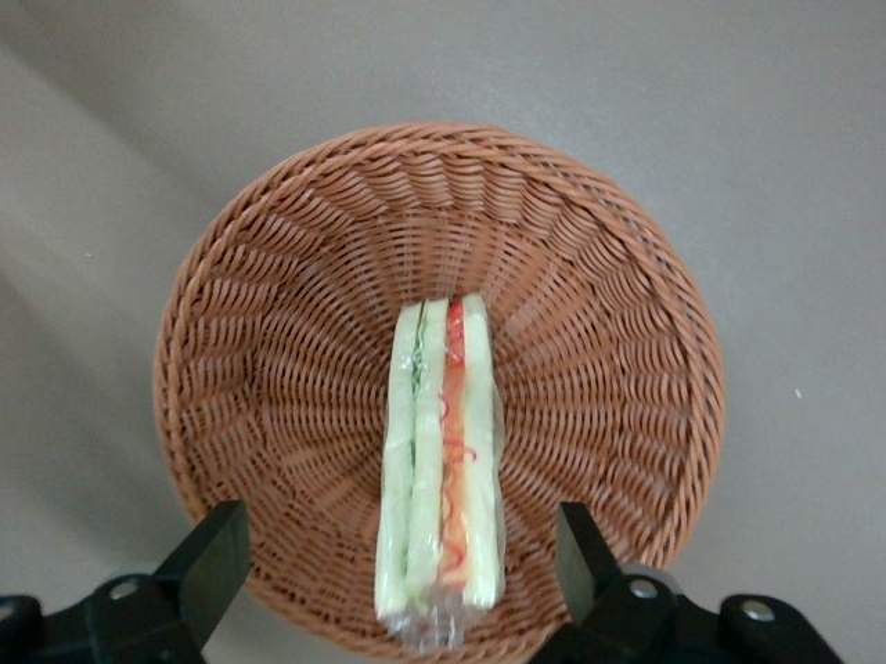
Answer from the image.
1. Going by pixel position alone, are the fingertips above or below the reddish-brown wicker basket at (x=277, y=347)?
below
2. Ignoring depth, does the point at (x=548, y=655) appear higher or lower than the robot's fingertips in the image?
lower
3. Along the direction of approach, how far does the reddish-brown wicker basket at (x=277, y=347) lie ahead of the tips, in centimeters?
16.4 cm
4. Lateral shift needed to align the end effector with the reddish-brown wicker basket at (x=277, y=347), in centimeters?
8.8 cm left
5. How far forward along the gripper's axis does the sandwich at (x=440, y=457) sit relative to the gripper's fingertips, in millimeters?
73 mm
